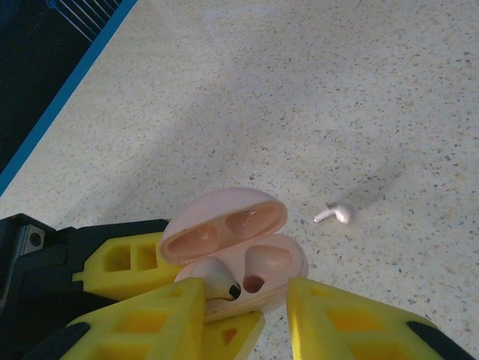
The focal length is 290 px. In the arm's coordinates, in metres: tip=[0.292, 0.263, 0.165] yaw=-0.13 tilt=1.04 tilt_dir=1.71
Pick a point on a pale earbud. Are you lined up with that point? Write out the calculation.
Pale earbud: pixel (221, 285)
Going straight down, the gripper lands at: (249, 293)
Offset right in the picture ≈ -0.007 m
Offset up in the picture ≈ 0.003 m
Picture right, in the arm's axes = (cos(yaw), sin(yaw)) = (cos(-0.13), sin(-0.13)) = (0.992, -0.130)
Picture up, in the arm's axes = (-sin(yaw), cos(yaw)) = (0.130, 0.992)
Move = offset right · picture right + offset up · picture up = -0.007 · (0.992, -0.130) + 0.003 · (0.130, 0.992) = (-0.007, 0.004) m
Goal = tip + move = (0.292, 0.263) + (-0.007, 0.004) = (0.285, 0.267) m
Length of the move = √((-0.007)² + 0.004²) = 0.008 m
Lined up (within 0.02 m)? 0.008 < 0.02, so yes
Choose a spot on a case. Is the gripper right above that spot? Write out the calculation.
Case: pixel (230, 225)
Going straight down, the gripper lands at: (249, 293)
Offset right in the picture ≈ -0.004 m
Offset up in the picture ≈ 0.023 m
Picture right, in the arm's axes = (cos(yaw), sin(yaw)) = (cos(-0.13), sin(-0.13)) = (0.992, -0.130)
Picture up, in the arm's axes = (-sin(yaw), cos(yaw)) = (0.130, 0.992)
Move = offset right · picture right + offset up · picture up = -0.004 · (0.992, -0.130) + 0.023 · (0.130, 0.992) = (-0.001, 0.023) m
Goal = tip + move = (0.292, 0.263) + (-0.001, 0.023) = (0.291, 0.286) m
Length of the move = √((-0.001)² + 0.023²) = 0.023 m
Lined up (within 0.02 m)? 0.023 ≥ 0.02, so no
